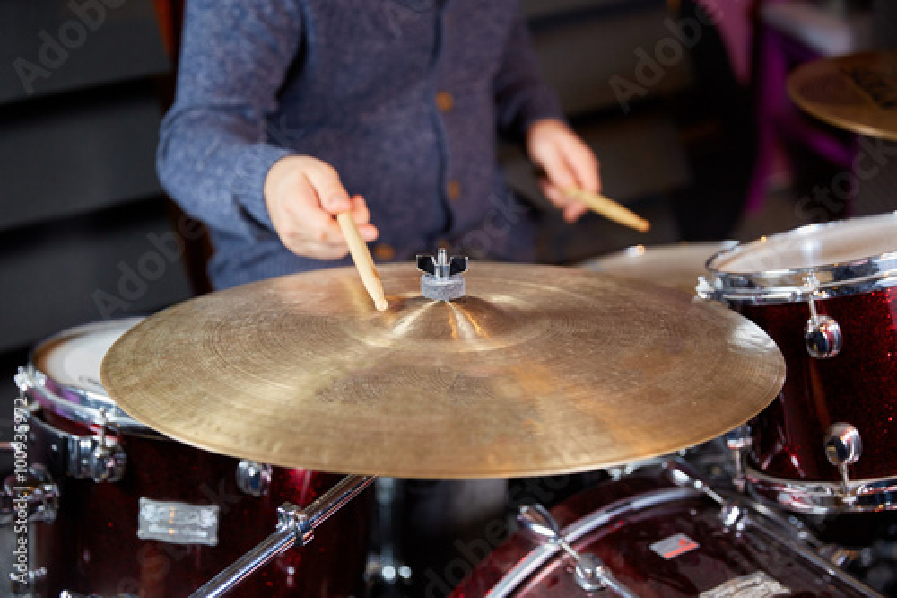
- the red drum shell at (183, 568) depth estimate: 144.9 centimeters
